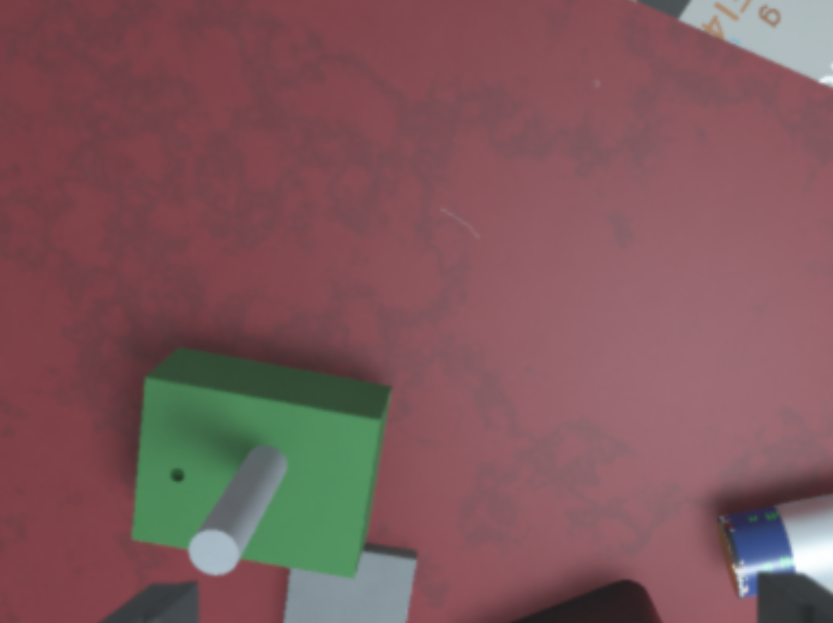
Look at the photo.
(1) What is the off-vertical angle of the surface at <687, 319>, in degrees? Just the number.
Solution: 90
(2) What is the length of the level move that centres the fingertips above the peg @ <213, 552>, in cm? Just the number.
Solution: 10.0
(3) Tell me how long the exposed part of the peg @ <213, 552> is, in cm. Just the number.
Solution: 6.7
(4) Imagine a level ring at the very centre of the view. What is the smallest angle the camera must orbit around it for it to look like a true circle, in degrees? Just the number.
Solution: 15
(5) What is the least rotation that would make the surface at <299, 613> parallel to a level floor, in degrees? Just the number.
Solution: 0
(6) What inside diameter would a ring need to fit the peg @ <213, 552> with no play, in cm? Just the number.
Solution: 1.5
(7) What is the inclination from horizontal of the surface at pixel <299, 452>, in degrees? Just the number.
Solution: 0
